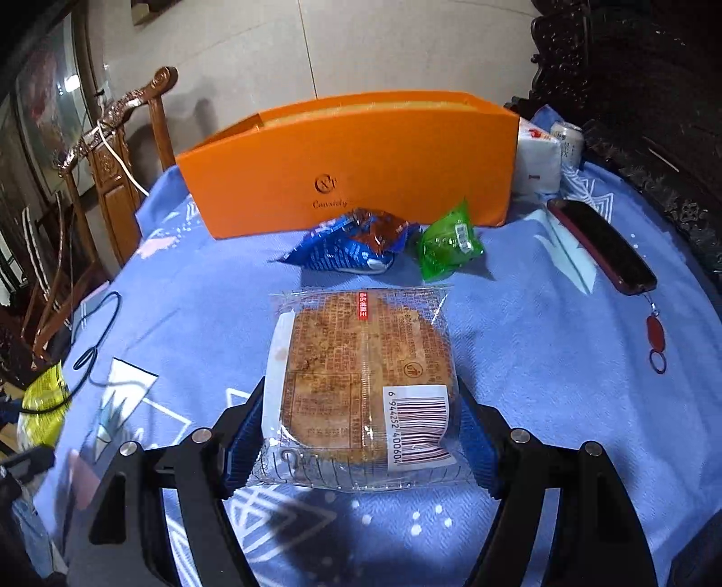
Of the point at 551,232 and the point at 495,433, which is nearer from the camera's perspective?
the point at 495,433

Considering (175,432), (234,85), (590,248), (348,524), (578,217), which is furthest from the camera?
(234,85)

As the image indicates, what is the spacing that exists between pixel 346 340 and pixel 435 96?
0.40 meters

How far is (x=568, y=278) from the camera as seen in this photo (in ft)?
0.63

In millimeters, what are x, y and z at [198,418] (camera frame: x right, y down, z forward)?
(-112, 76, 155)

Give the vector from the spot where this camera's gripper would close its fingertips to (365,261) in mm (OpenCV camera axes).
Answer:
(1, -70, 69)

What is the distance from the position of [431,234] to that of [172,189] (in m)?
0.56

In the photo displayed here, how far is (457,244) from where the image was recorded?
0.19 meters

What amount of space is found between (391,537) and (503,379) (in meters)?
0.11

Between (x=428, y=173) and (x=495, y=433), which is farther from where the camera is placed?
(x=428, y=173)

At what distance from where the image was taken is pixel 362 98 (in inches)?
13.14

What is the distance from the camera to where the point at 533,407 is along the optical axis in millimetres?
133

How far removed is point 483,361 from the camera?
15.9 cm

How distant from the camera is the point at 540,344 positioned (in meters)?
0.16

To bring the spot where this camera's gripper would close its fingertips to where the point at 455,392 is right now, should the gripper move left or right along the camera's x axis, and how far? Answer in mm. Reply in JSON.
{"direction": "right", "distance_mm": 34}

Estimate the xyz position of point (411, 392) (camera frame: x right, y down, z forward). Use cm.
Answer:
(1.7, 3.0, 9.6)

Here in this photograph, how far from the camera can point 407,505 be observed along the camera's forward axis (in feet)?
0.36

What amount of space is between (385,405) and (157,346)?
0.737 feet

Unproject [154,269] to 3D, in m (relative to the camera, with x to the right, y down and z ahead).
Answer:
(-0.276, -0.050, 0.292)

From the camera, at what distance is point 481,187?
219mm

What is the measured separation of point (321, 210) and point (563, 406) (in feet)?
0.85

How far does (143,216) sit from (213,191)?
356 millimetres

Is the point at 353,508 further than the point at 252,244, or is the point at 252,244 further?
the point at 252,244

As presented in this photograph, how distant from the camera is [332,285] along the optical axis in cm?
22.2

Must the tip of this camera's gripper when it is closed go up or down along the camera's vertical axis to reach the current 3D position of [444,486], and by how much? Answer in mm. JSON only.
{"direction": "down", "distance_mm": 53}

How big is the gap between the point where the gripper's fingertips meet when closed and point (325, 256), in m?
0.11

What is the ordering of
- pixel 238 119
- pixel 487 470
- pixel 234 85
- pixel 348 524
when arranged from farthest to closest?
pixel 238 119 → pixel 234 85 → pixel 348 524 → pixel 487 470
